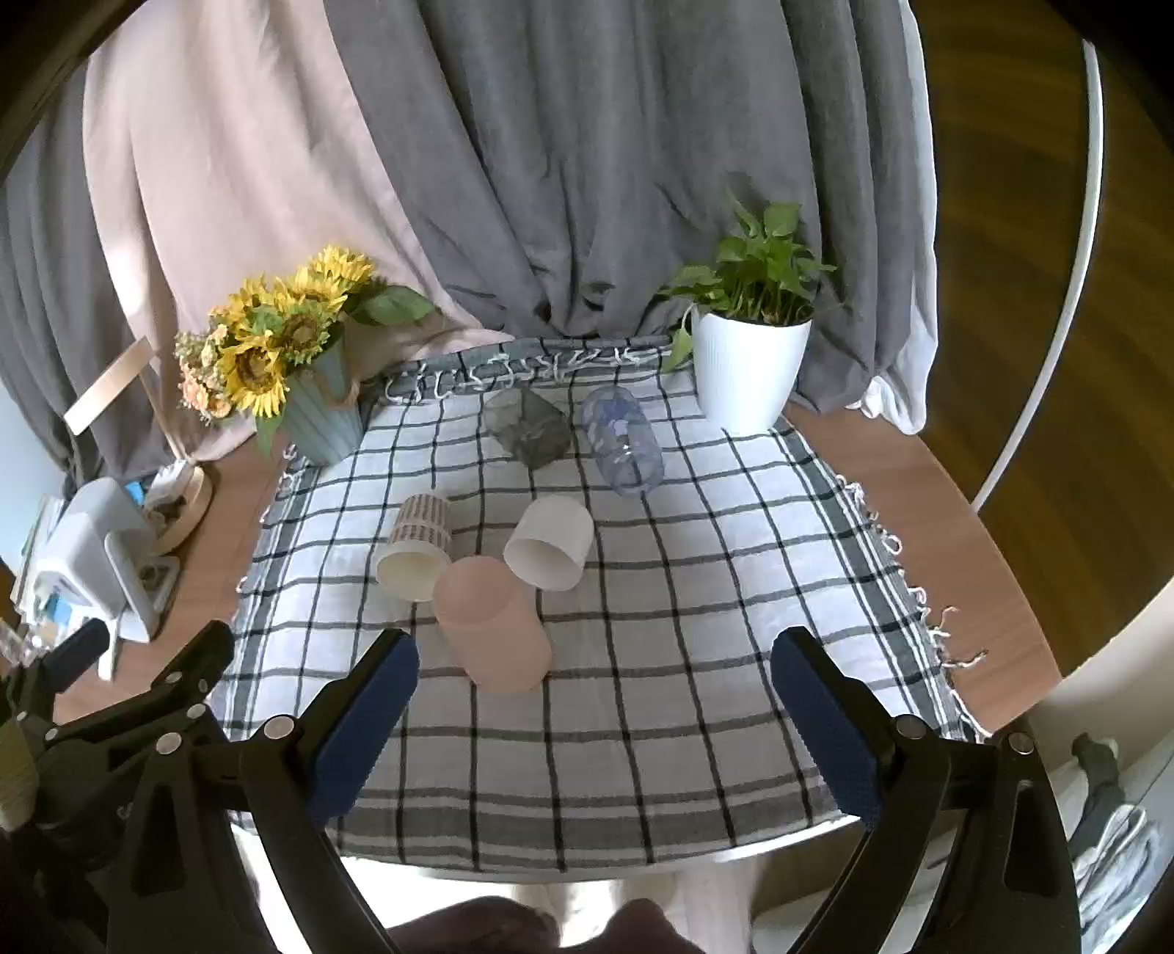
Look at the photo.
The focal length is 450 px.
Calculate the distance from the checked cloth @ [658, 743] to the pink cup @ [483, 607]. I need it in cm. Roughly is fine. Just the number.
17
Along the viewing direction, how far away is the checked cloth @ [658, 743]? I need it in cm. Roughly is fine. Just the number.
30
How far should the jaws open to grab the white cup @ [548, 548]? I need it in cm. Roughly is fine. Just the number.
6
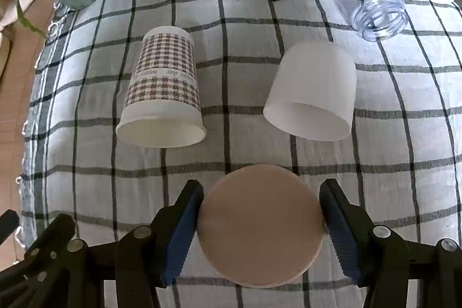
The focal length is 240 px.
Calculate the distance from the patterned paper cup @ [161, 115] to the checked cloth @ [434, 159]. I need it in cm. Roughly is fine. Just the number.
26
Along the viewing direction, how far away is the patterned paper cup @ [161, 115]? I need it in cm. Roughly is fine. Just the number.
16
